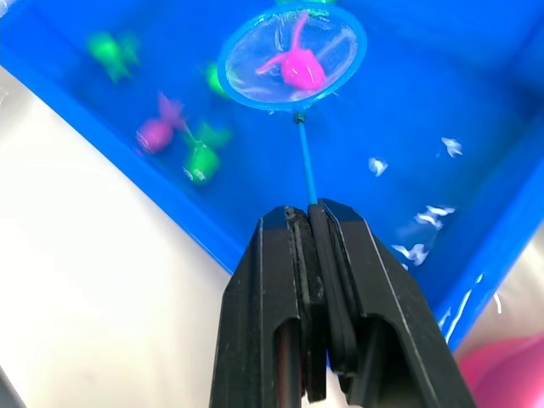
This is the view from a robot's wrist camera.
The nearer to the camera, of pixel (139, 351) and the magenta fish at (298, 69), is the magenta fish at (298, 69).
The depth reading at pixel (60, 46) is 0.23 meters.
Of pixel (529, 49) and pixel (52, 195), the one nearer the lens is pixel (529, 49).
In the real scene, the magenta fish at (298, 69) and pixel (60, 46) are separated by 0.17 meters, point to point.
